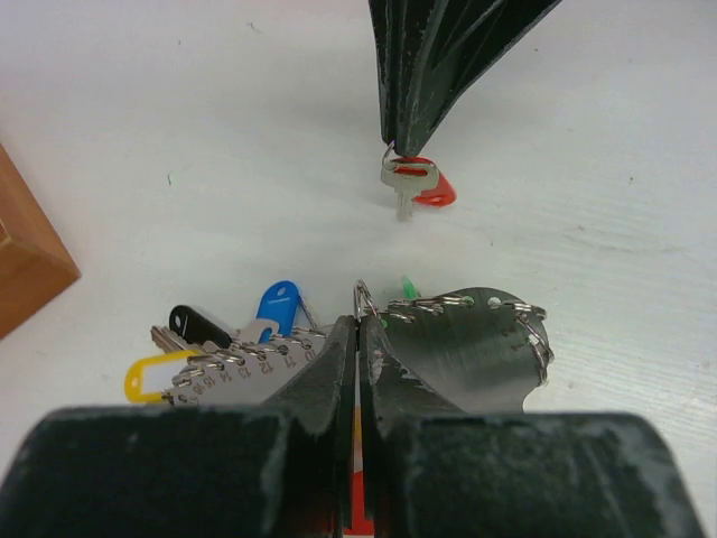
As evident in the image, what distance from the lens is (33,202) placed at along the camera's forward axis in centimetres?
27.3

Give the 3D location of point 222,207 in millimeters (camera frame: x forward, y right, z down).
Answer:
(258, -84, -35)

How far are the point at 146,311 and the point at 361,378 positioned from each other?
187 mm

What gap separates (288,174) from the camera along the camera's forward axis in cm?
26.0

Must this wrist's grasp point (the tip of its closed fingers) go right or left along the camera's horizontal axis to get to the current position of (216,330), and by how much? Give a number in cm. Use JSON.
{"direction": "left", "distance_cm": 7.2}

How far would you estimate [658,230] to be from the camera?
21.3 centimetres

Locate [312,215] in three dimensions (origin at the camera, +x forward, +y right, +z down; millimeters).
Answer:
(246, -30, -29)

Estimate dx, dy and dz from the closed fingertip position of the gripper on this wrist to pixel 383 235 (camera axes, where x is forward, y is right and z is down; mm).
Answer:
(85, 12, -36)

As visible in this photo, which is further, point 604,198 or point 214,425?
point 604,198

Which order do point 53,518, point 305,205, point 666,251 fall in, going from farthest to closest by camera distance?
point 305,205, point 666,251, point 53,518

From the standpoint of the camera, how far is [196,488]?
3.0cm

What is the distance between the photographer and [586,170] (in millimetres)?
232

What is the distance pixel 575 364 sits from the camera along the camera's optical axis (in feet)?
0.636

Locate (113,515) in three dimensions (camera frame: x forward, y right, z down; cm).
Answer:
(2.9, -1.7, 1.7)

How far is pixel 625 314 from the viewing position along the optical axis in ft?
0.654

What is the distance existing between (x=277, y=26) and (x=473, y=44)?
22.0 cm

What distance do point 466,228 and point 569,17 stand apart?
0.167 meters

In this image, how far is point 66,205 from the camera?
27.7 cm

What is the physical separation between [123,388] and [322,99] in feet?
0.668

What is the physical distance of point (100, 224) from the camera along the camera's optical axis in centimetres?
26.7

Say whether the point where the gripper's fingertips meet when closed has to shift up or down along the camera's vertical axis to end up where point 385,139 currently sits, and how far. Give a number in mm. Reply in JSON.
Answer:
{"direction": "up", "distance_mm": 68}

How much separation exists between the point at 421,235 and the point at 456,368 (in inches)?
3.92

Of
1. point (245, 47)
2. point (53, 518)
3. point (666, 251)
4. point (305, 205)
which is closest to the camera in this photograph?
point (53, 518)

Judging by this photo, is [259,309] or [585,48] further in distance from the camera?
[585,48]

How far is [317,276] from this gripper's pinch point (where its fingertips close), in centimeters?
8.6

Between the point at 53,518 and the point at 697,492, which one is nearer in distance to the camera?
the point at 53,518
